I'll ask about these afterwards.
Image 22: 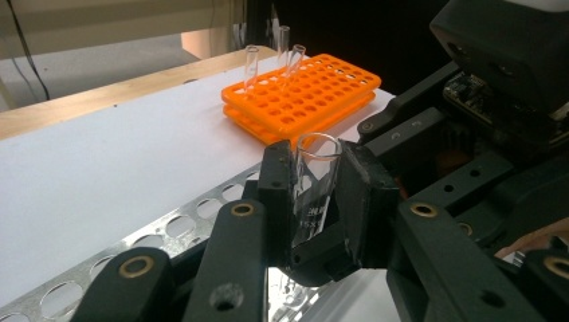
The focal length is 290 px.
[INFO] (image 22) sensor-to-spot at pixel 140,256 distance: 6.0cm
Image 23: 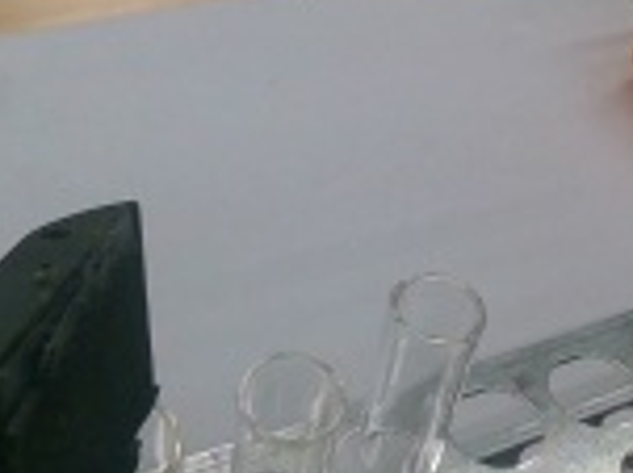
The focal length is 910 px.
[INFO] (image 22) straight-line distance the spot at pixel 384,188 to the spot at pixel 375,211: 0.7cm
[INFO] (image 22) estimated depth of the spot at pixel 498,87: 11.9cm
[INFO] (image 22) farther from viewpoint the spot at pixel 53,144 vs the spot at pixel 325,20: The spot at pixel 325,20
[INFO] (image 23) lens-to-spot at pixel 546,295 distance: 29.7cm
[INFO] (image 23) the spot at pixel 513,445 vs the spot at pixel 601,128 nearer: The spot at pixel 513,445
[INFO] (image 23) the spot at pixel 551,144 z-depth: 35.9cm
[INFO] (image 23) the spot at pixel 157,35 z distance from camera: 39.9cm
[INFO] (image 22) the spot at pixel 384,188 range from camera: 7.6cm
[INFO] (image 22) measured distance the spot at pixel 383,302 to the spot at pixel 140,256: 23.1cm
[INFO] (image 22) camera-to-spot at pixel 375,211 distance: 7.8cm
